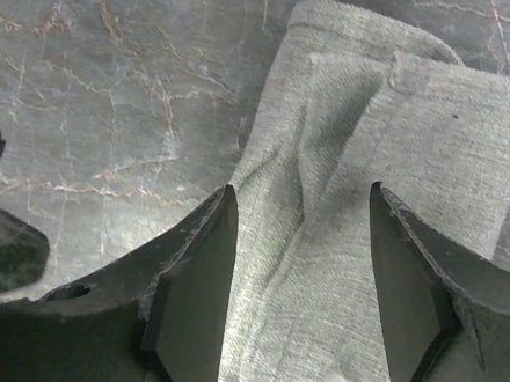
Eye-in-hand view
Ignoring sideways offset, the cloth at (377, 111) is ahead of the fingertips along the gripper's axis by 3.4 centimeters.
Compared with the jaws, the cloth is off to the right.
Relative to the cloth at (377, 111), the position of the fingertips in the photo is lower.
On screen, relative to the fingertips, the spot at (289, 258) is lower.
